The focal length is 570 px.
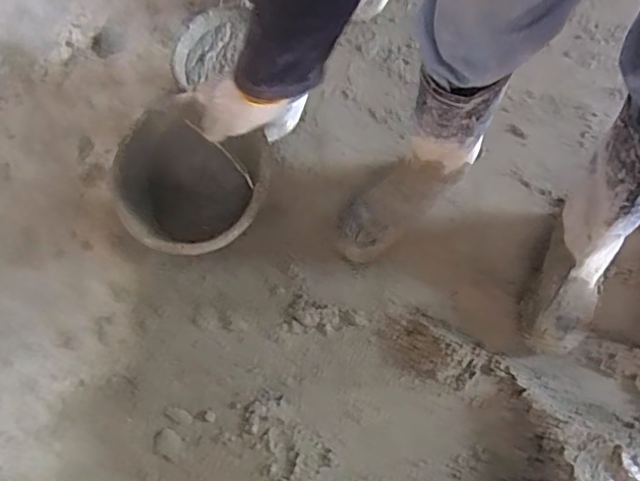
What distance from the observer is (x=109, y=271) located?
3.288ft

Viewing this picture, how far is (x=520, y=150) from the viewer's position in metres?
1.075

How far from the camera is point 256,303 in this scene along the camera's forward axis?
0.964 m

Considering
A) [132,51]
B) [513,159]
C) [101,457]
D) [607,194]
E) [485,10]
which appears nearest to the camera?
[485,10]

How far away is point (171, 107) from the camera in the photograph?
0.897 metres

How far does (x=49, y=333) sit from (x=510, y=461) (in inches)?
29.85

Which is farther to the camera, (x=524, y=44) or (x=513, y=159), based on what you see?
(x=513, y=159)

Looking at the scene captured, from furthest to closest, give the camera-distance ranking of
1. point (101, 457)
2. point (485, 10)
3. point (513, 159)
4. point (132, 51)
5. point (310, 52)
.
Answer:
point (132, 51), point (513, 159), point (101, 457), point (485, 10), point (310, 52)

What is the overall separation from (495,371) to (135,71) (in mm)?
886

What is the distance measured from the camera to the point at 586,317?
907mm

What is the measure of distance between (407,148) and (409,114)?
0.223 feet

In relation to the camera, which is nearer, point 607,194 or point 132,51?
point 607,194

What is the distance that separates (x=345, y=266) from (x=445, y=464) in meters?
0.351

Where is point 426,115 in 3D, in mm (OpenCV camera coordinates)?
(143, -167, 764)

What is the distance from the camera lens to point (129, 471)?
0.863 meters

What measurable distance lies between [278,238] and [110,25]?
0.614 m

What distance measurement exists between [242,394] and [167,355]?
0.462 ft

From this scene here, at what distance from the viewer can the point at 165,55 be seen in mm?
1188

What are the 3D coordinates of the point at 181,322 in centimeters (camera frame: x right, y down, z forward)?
(-23.1, 13.7, 95.3)

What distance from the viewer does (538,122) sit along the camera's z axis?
1099 millimetres

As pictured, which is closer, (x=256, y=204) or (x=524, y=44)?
(x=524, y=44)

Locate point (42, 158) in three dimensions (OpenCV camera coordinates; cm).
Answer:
(-53.4, -15.7, 109.8)

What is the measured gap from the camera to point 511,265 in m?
0.989
